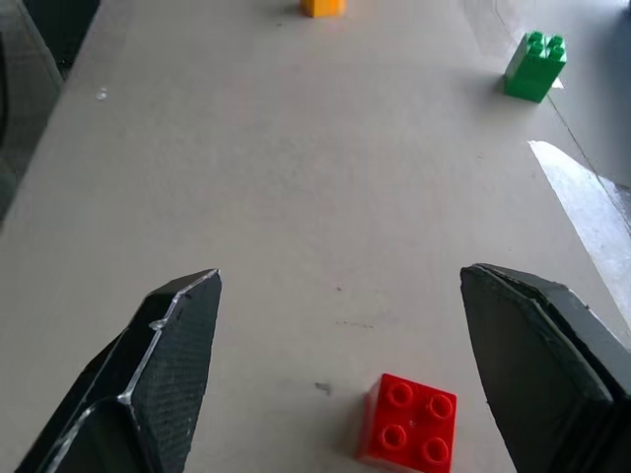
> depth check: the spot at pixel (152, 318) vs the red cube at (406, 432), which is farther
red cube at (406, 432)
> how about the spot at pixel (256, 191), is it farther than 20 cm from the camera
Yes
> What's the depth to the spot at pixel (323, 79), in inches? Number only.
12.2
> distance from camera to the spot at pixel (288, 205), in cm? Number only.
24.2
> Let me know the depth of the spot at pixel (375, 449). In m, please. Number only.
0.146
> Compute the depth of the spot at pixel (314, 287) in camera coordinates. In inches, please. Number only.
8.3
